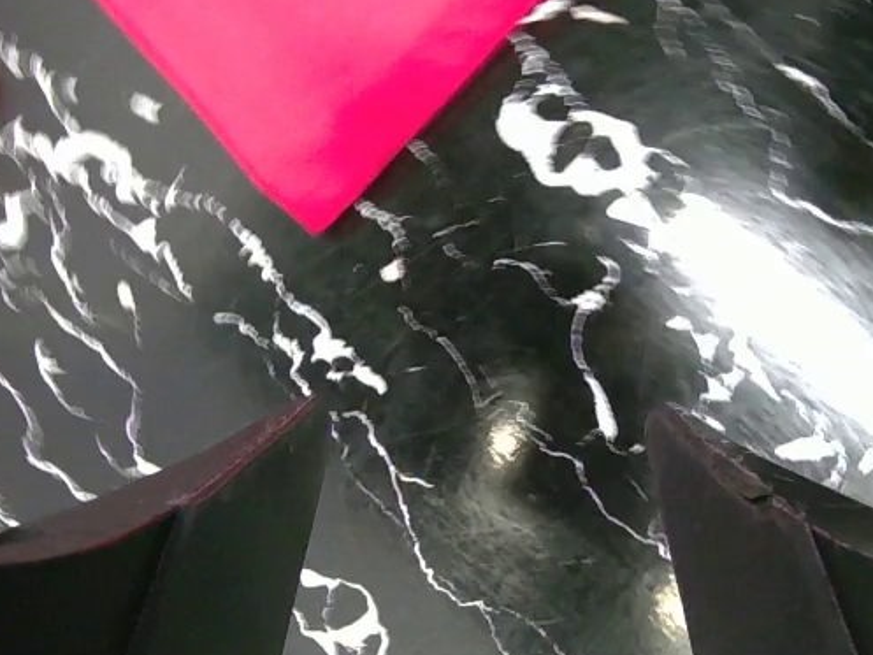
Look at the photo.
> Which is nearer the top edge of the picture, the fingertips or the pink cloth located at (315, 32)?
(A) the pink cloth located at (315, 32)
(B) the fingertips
A
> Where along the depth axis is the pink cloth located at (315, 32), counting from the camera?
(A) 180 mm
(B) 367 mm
A
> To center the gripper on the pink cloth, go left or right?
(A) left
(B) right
A
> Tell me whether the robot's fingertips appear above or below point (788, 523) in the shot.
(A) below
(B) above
B
